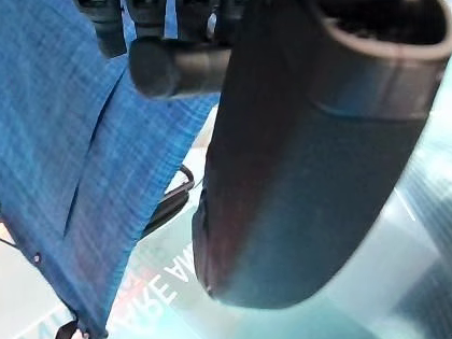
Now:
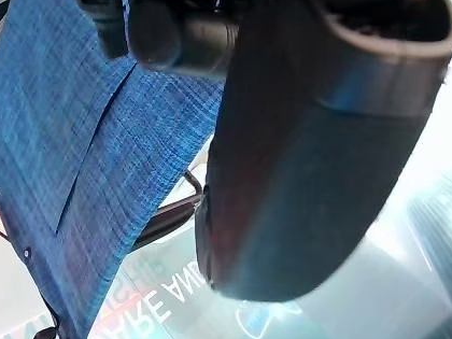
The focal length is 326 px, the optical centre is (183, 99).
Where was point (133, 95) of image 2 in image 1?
[124, 102]
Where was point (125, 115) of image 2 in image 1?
[118, 122]
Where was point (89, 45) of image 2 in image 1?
[75, 58]
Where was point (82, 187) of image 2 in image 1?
[85, 192]
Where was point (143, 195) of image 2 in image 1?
[144, 192]
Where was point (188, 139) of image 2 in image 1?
[180, 138]
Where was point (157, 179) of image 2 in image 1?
[156, 177]
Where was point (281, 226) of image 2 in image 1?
on the gripper
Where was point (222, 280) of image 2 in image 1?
on the gripper
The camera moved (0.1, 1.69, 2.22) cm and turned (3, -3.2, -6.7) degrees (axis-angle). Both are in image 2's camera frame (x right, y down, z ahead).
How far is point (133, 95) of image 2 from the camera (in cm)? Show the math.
Same point in image 1: (124, 102)
Lens distortion: small
Corrected for the turn = (124, 102) rotated by (-3, 3.2, 6.7) degrees = (142, 113)
Shift in y = 113 - 95 = 18 px
Pixels from centre = 113 - 99 = 14 px
Depth = (focal length * move down - pixels from centre * move ahead) / shift = (326 * 1.69 - 14 * 2.22) / 18 = (550.94 - 31.08) / 18 = 519.86 / 18 = 28.9 cm
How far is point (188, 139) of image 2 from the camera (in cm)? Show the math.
Same point in image 1: (180, 138)
Lens distortion: small
Corrected for the turn = (180, 138) rotated by (-3, 3.2, 6.7) degrees = (193, 156)
Shift in y = 156 - 139 = 17 px
Pixels from centre = 156 - 99 = 57 px
Depth = (focal length * move down - pixels from centre * move ahead) / shift = (326 * 1.69 - 57 * 2.22) / 17 = (550.94 - 126.54) / 17 = 424.4 / 17 = 25.0 cm
